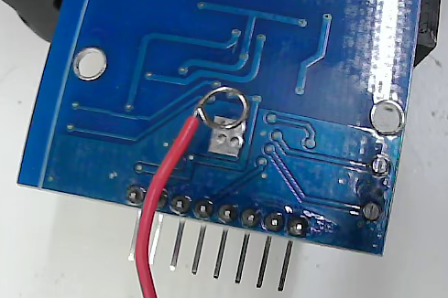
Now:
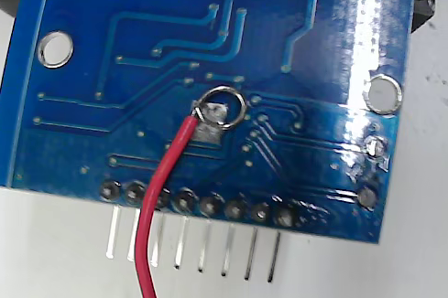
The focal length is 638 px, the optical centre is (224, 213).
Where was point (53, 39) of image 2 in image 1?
[88, 54]
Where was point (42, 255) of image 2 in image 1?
[61, 267]
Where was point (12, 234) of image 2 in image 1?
[33, 246]
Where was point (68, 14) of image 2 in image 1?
[103, 32]
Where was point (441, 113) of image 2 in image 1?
[445, 147]
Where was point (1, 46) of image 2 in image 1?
[31, 66]
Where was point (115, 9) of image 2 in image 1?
[147, 30]
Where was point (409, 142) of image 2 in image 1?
[413, 173]
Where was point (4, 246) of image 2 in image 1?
[24, 257]
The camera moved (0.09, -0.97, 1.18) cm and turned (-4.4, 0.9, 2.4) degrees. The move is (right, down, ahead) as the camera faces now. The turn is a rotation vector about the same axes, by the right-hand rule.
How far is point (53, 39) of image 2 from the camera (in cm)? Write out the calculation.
Match in image 1: (88, 54)
Lens distortion: too large to triangulate
Depth: about 13.3 cm
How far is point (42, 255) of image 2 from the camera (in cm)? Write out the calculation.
Match in image 1: (61, 267)
Lens distortion: too large to triangulate
Depth: about 22.0 cm
